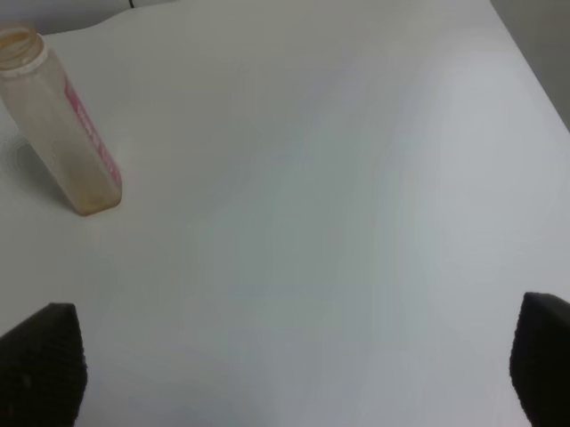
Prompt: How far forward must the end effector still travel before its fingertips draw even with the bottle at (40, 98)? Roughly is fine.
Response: About 25 centimeters along the axis.

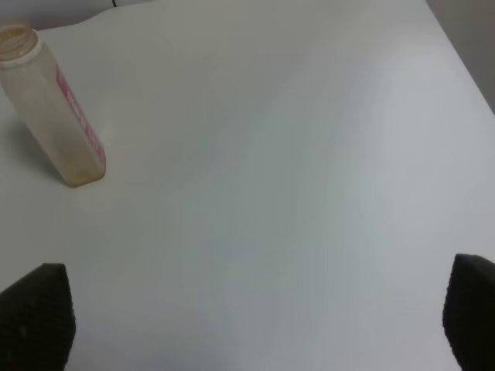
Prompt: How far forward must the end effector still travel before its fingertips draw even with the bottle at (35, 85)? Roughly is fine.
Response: About 25 centimeters along the axis.

